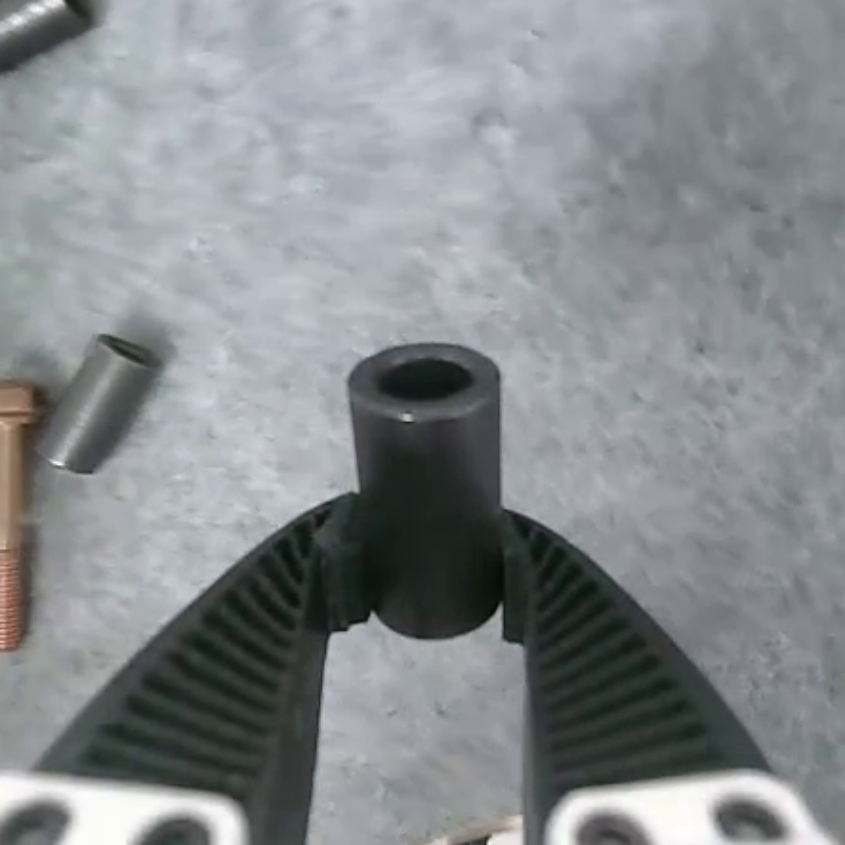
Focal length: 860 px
Jaw opening for the black cylindrical sleeve at pixel [422, 472]?
1.9 centimetres.
Give the true size of the black cylindrical sleeve at pixel [422, 472] along its longest axis.
4.1 centimetres.
